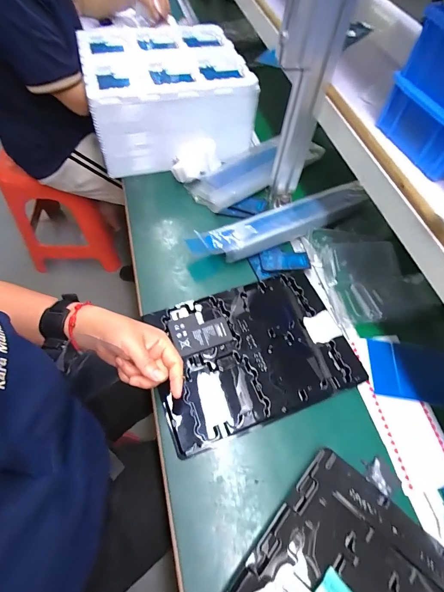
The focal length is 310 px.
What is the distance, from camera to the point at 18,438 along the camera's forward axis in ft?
0.80

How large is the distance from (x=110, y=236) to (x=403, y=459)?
4.012ft

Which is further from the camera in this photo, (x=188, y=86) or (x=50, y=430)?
(x=188, y=86)

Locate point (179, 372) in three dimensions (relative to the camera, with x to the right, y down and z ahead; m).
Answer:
(-0.052, 0.093, 0.376)

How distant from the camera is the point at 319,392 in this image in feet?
1.45

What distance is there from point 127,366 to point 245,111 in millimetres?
536

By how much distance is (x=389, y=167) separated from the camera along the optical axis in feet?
1.24

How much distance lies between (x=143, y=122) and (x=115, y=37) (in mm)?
230

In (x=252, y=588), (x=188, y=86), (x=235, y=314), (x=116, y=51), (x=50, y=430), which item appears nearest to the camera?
(x=50, y=430)

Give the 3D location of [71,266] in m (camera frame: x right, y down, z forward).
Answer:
(-0.633, -0.125, 1.288)

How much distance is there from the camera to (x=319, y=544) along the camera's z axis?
1.138ft

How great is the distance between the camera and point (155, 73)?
0.58m

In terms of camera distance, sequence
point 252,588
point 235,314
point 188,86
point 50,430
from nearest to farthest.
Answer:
point 50,430 < point 252,588 < point 235,314 < point 188,86

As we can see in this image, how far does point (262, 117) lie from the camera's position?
874 millimetres

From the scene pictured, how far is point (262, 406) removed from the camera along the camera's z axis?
0.43 meters

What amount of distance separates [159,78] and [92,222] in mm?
775

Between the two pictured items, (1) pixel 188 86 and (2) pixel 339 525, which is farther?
(1) pixel 188 86

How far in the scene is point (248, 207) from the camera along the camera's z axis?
620 mm

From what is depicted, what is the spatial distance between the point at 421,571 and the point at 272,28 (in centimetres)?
86.3

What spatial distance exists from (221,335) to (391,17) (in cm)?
70.6

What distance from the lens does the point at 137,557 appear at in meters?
0.47

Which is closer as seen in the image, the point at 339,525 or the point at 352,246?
the point at 339,525

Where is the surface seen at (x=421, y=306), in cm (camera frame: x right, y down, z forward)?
(33.2, 1.7, 51.1)
